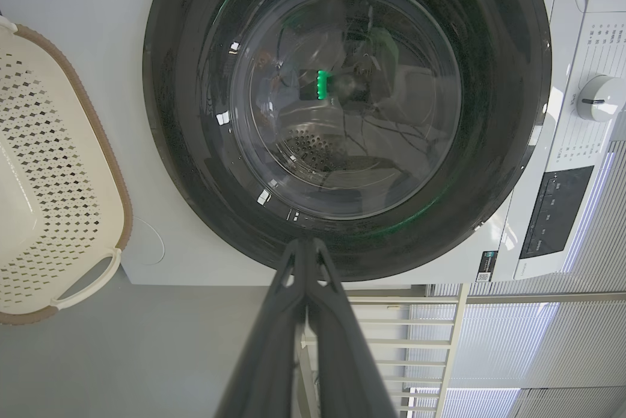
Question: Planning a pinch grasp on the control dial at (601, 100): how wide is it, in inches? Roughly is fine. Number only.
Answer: 2

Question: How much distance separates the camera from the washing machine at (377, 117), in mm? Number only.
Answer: 398

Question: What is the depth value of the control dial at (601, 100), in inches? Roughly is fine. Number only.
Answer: 13

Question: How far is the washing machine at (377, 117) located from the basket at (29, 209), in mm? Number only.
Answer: 500

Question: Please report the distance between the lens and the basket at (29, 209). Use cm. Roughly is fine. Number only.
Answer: 40

